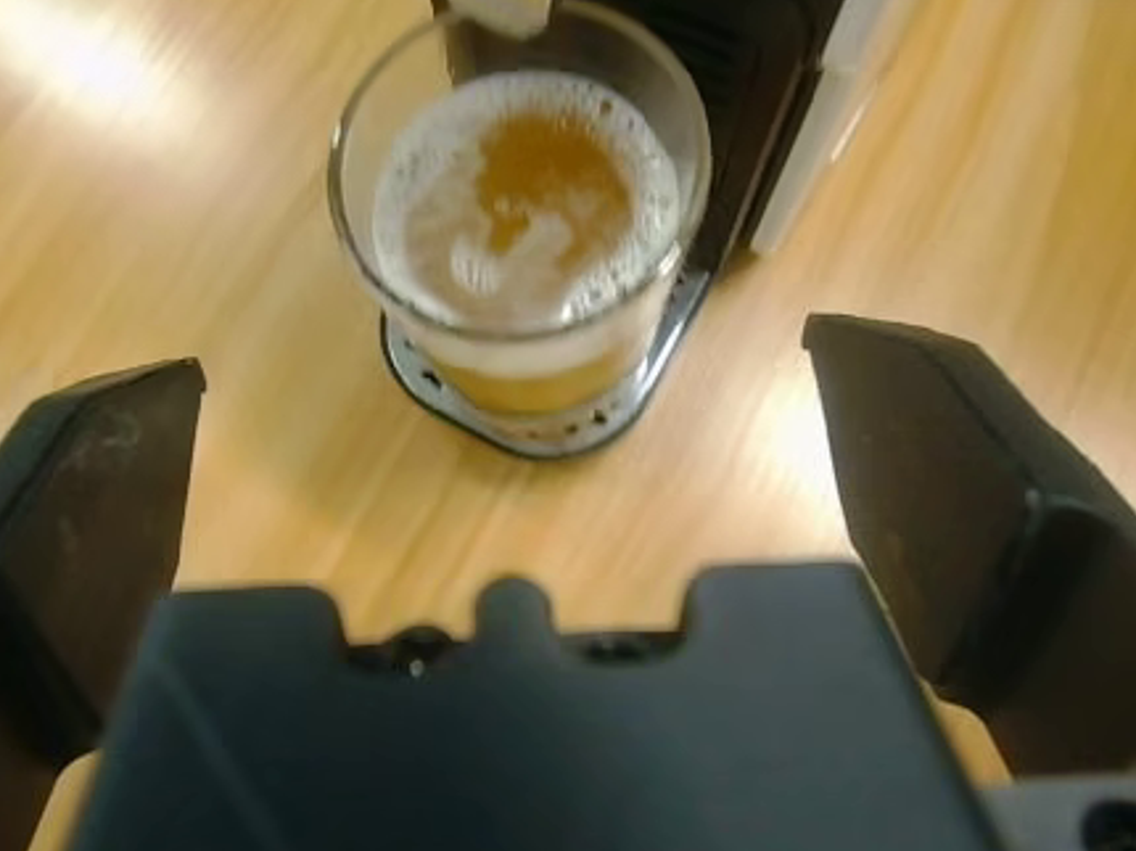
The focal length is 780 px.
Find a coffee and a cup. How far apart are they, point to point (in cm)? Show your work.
Coffee: pixel (524, 194), depth ≈ 15.6 cm
Cup: pixel (556, 366), depth ≈ 16.1 cm
Difference in the image plane ≈ 3.5 cm
Depth difference = 16.1 − 15.6 = 0.5 cm
Distance = √(difference in the image plane² + depth difference²) = √(3.5² + 0.5²) = 3.5 cm
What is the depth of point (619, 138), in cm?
15.3
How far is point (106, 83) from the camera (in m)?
0.293
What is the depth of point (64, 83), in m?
0.295
